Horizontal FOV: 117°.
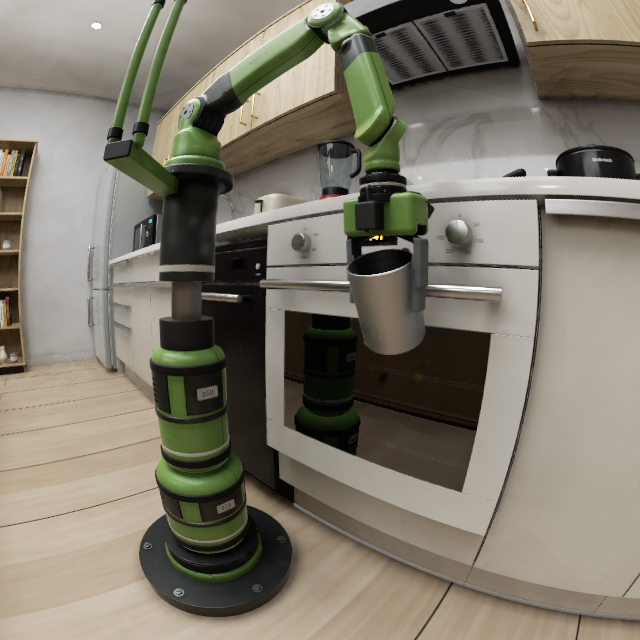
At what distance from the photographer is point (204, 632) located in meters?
0.403

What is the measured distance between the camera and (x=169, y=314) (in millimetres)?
1290

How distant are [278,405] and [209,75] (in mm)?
2074

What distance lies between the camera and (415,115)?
3.504 feet

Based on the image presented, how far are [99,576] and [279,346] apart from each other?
31.87 inches

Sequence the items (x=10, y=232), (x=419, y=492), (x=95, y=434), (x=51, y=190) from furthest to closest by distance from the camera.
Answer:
(x=51, y=190)
(x=10, y=232)
(x=95, y=434)
(x=419, y=492)

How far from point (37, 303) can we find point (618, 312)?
11.410 ft

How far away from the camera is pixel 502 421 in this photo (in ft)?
1.384

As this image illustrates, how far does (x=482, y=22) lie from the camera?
1.897 feet

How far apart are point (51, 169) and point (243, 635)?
3482 mm

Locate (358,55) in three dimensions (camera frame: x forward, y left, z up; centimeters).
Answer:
(33.9, -5.6, 38.3)

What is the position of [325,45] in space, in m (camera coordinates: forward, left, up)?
(0.931, -0.022, 1.114)

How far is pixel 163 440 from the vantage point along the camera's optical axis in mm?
551

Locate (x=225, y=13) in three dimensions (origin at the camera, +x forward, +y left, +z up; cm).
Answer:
(138.3, 66.6, 216.1)

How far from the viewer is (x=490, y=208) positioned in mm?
416

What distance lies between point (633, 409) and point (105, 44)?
11.081ft

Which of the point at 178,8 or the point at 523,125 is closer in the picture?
the point at 178,8

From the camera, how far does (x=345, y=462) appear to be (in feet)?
2.087

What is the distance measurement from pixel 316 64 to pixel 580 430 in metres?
1.419

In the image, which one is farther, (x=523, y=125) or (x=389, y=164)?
(x=523, y=125)

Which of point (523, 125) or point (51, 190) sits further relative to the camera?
point (51, 190)

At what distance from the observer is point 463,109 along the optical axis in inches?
36.77

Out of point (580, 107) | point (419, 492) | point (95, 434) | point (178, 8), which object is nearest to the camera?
point (178, 8)
